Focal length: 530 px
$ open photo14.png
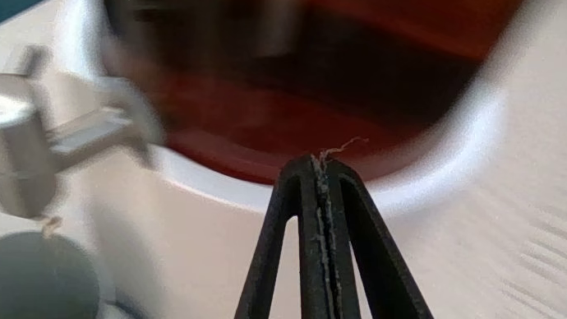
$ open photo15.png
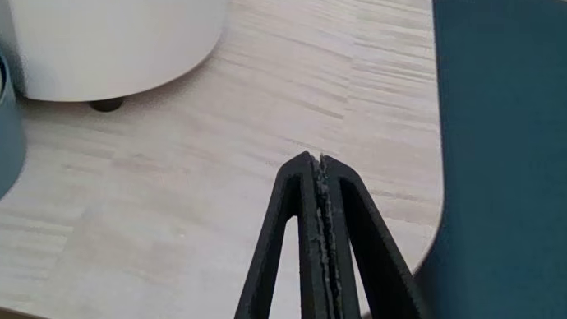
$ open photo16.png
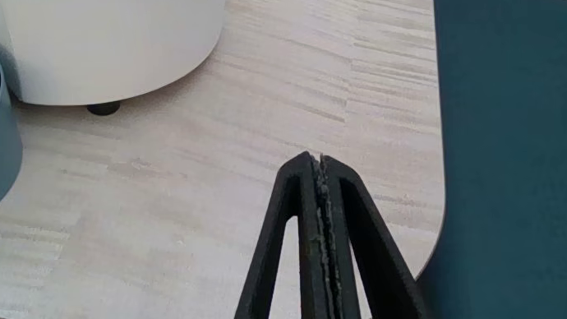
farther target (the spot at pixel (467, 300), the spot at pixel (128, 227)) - The spot at pixel (467, 300)
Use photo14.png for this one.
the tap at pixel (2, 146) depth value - 6.2 in
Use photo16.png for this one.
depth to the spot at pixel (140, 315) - 8.7 in
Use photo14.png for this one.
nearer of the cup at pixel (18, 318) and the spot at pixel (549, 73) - The cup at pixel (18, 318)
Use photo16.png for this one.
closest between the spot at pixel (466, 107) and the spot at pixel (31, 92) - The spot at pixel (31, 92)
